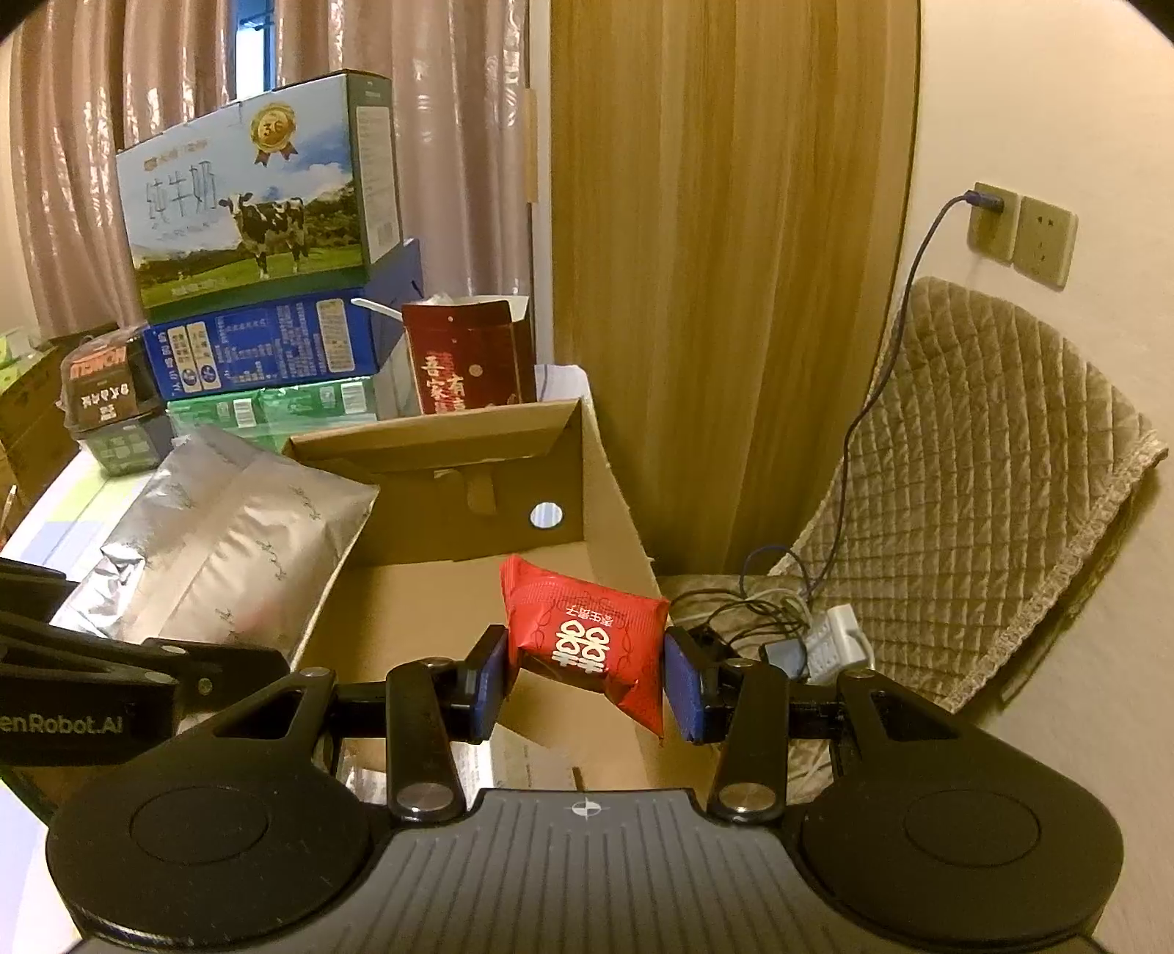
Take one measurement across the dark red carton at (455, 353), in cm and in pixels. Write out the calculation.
True span ≈ 11.1 cm
Endpoints: (410, 359), (531, 343)
Span in pixels = √((531 − 410)² + (359 − 343)²) = 122 px
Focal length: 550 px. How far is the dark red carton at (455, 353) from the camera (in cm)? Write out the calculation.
Depth = focal length × true span ÷ span in pixels = 550 × 11.1 ÷ 122 = 50.0 cm
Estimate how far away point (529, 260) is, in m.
1.332
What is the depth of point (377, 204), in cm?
42.6
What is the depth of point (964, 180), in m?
0.477
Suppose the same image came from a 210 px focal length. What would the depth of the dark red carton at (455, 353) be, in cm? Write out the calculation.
Depth = focal length × true span ÷ span in pixels = 210 × 11.1 ÷ 122 = 19.1 cm
